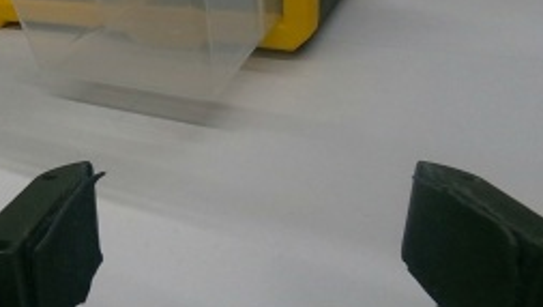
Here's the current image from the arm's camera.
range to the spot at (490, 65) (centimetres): 29.9
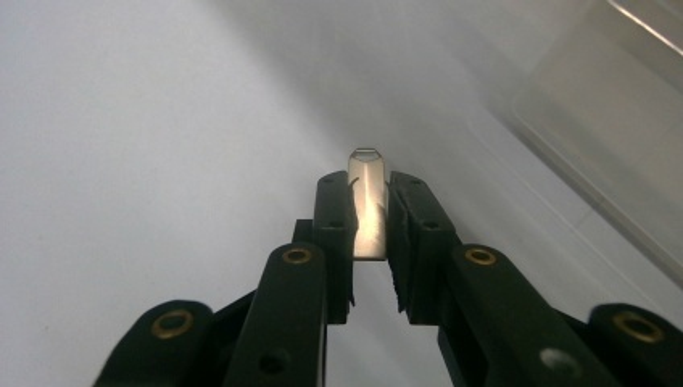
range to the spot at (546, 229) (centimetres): 14.0
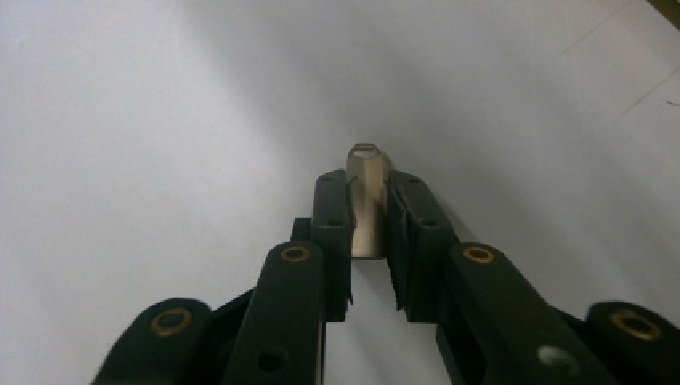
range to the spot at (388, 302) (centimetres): 11.8
